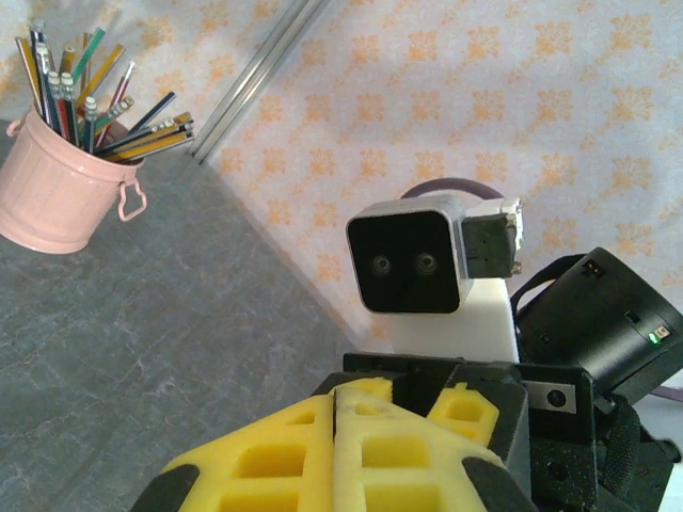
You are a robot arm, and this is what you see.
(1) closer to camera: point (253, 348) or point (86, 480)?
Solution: point (86, 480)
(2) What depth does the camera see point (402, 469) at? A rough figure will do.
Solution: 6cm
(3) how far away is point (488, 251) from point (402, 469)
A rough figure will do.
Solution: 10cm
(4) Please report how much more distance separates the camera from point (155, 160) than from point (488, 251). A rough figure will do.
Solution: 51cm
